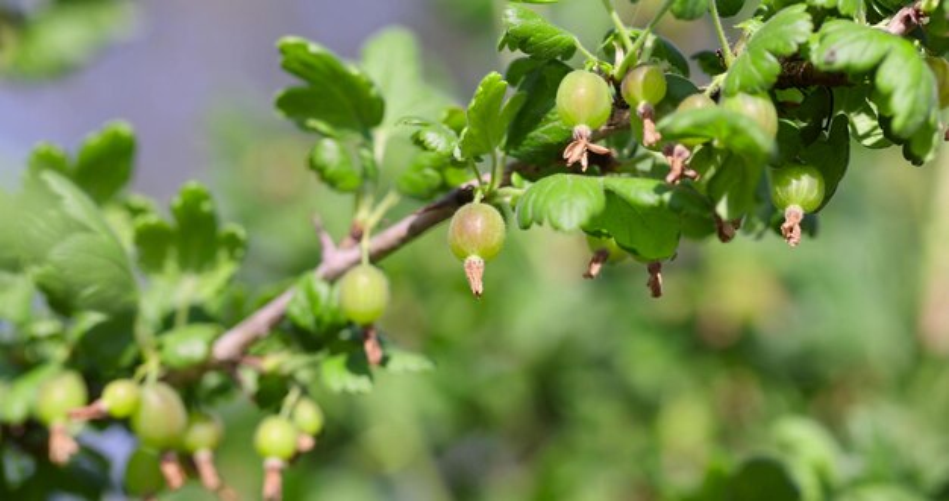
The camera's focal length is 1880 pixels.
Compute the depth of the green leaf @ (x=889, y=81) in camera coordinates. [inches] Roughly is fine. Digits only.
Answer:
11
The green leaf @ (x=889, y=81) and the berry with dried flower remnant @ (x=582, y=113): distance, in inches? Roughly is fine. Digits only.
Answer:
2
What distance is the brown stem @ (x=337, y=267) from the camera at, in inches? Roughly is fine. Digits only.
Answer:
13
